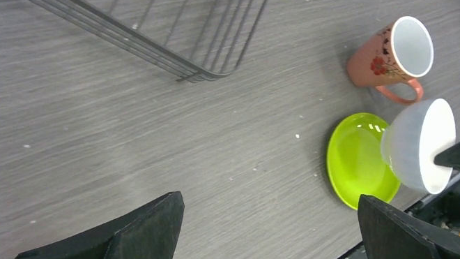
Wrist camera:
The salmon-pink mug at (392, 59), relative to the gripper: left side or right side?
right
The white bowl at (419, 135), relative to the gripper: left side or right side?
right
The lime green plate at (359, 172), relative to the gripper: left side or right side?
right
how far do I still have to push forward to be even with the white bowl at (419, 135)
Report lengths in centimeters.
15.7
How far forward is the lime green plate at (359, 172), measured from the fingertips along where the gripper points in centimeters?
20.6
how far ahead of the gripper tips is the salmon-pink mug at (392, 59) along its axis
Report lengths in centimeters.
26.2
